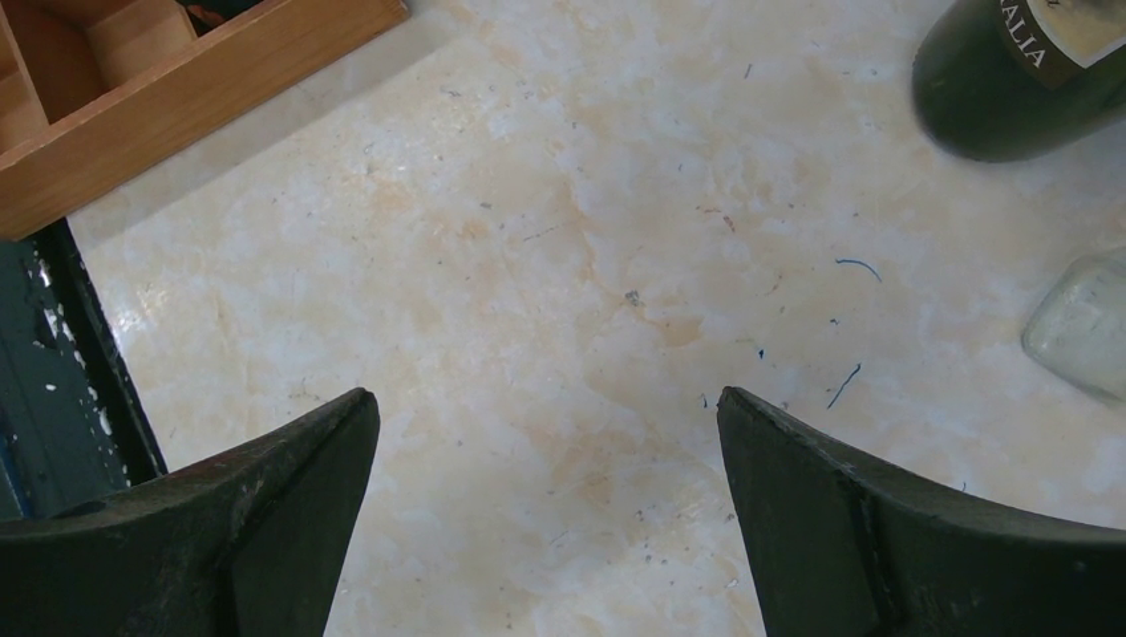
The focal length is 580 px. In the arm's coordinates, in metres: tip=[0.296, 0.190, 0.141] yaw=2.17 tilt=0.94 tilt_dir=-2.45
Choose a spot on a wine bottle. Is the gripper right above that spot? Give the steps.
Wine bottle: at (1019, 80)
Going straight down, the gripper lands at: (585, 383)
Offset right in the image ≈ 0.153 m
Offset up in the image ≈ 0.105 m
Image right, in the arm's axes = (cos(yaw), sin(yaw)) = (cos(2.17), sin(2.17)) = (-0.564, 0.826)
Image up, in the arm's axes = (-sin(yaw), cos(yaw)) = (-0.826, -0.564)
Move = offset right * image right + offset up * image up = 0.153 * (-0.564, 0.826) + 0.105 * (-0.826, -0.564) = (-0.173, 0.067) m
New position = tip + move = (0.296, 0.190) + (-0.173, 0.067) = (0.123, 0.257) m
Length of the move = sqrt((-0.173)^2 + 0.067^2) = 0.186 m
Lined up (within 0.02 m)? 0.186 >= 0.02, so no
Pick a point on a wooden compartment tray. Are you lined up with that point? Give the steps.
Wooden compartment tray: at (130, 45)
Going straight down, the gripper lands at: (585, 383)
Offset right in the image ≈ -0.252 m
Offset up in the image ≈ 0.184 m
Image right, in the arm's axes = (cos(yaw), sin(yaw)) = (cos(2.17), sin(2.17)) = (-0.564, 0.826)
Image up, in the arm's axes = (-sin(yaw), cos(yaw)) = (-0.826, -0.564)
Move = offset right * image right + offset up * image up = -0.252 * (-0.564, 0.826) + 0.184 * (-0.826, -0.564) = (-0.010, -0.312) m
New position = tip + move = (0.296, 0.190) + (-0.010, -0.312) = (0.286, -0.122) m
Length of the move = sqrt((-0.010)^2 + (-0.312)^2) = 0.312 m
Lined up (within 0.02 m)? 0.312 >= 0.02, so no
